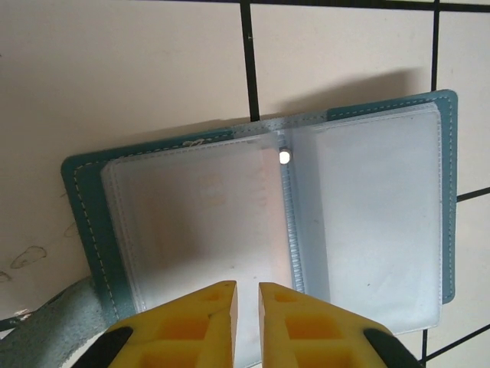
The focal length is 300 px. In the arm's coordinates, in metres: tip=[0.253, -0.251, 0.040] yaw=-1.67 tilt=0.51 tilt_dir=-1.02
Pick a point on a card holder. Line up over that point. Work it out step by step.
Card holder: pixel (268, 222)
Where the gripper would land: (223, 267)
Error right in the picture ≈ 0.019 m
Error up in the picture ≈ 0.015 m
Picture right, in the arm's axes = (cos(yaw), sin(yaw)) = (cos(-1.67), sin(-1.67)) = (-0.099, -0.995)
Picture up, in the arm's axes = (-sin(yaw), cos(yaw)) = (0.995, -0.099)
Move = error right × picture right + error up × picture up = 0.019 × (-0.099, -0.995) + 0.015 × (0.995, -0.099) = (0.013, -0.020) m
New position = tip + move = (0.253, -0.251) + (0.013, -0.020) = (0.266, -0.271) m
Distance to move = √(0.013² + (-0.020)²) = 0.024 m
Lined up already (within 0.02 m)? 0.024 ≥ 0.02, so no
